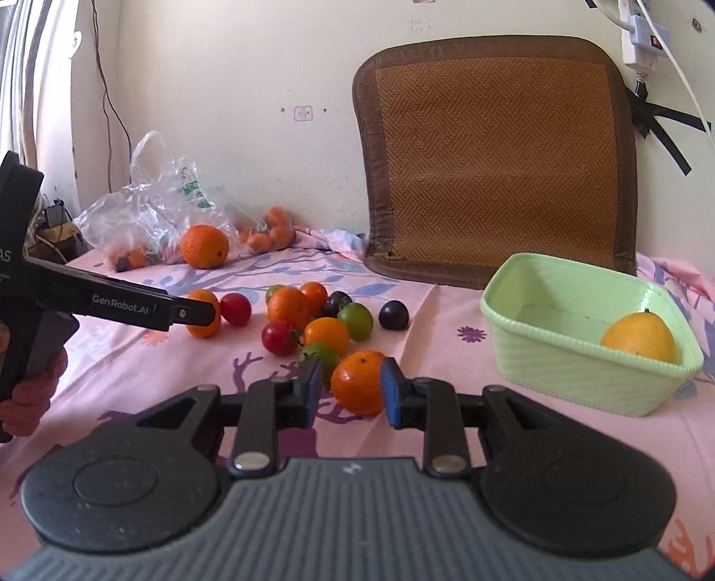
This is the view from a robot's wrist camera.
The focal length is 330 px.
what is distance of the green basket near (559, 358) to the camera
The green basket near (559, 358) sits about 16.7 centimeters away.

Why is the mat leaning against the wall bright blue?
The mat isn't blue; it's brown with a darker brown border.

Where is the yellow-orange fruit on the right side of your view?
It is inside the light green basket.

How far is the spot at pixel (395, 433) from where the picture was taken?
Roughly 17.2 centimeters.

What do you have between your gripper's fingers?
An orange, round fruit

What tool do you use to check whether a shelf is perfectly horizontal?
A spirit level

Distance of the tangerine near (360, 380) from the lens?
I'd say 17.0 centimeters.

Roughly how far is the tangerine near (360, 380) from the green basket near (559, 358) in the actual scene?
Estimated: 11.9 centimeters.

